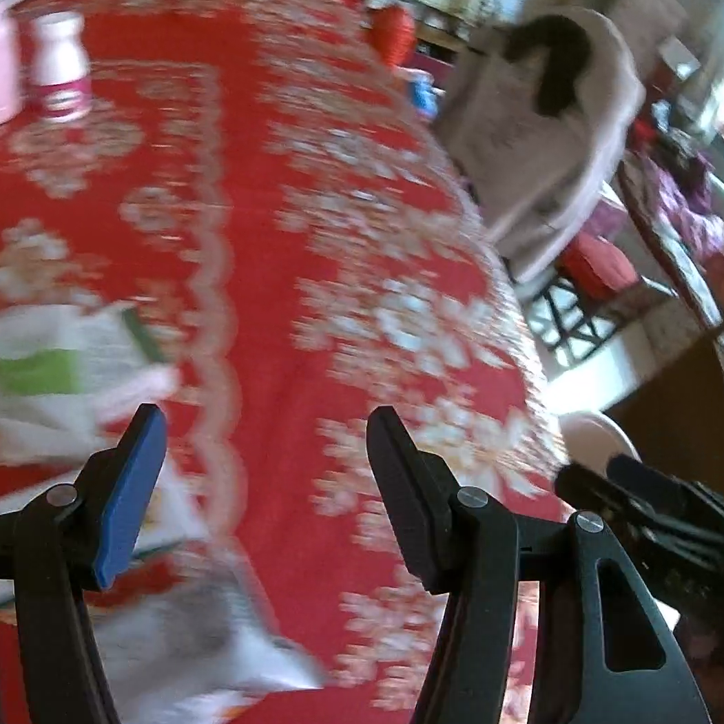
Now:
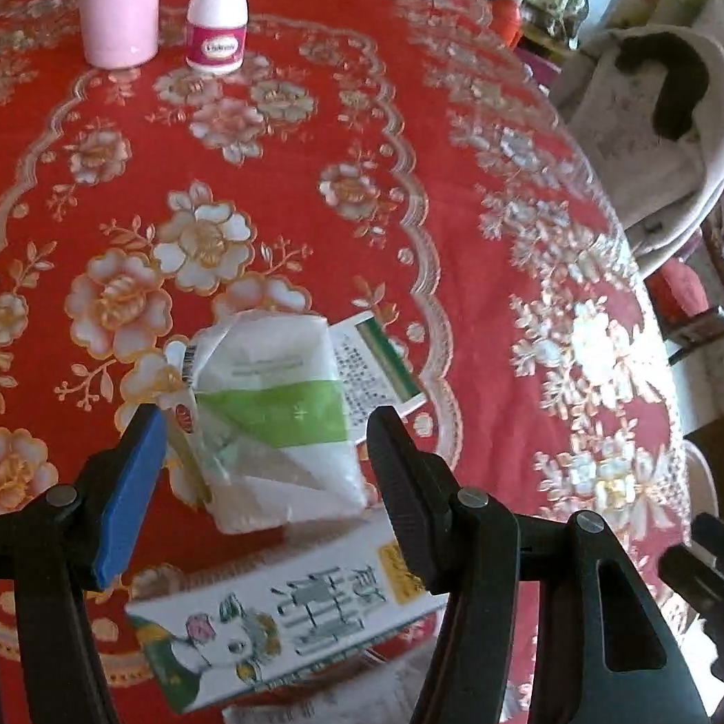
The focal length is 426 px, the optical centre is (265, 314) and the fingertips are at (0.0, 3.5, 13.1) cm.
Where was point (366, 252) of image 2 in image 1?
[156, 257]
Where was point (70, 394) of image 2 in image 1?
out of view
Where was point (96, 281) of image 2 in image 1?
out of view
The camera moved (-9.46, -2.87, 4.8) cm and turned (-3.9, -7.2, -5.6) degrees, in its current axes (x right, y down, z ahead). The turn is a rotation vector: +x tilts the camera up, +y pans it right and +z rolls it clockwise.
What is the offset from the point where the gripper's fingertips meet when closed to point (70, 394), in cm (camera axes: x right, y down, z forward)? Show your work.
Same point in image 1: out of view, so can't triangulate
Estimated depth ≈ 18.3 cm
Right of the camera ≈ -9.2 cm
Down from the camera ≈ 3.8 cm
From the fingertips = (right, down, depth) - fingertips = (-9.2, 3.8, 18.3) - (0.0, 3.5, 13.1) = (-9.2, 0.3, 5.2) cm
Between the fingers? no
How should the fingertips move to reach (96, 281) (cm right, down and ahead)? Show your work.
Same point in image 1: out of view, so can't triangulate
Estimated depth ≈ 21.4 cm
Right of the camera ≈ -9.0 cm
Down from the camera ≈ -1.7 cm
From the fingertips = (right, down, depth) - fingertips = (-9.0, -1.7, 21.4) - (0.0, 3.5, 13.1) = (-9.0, -5.2, 8.3) cm
Between the fingers? no
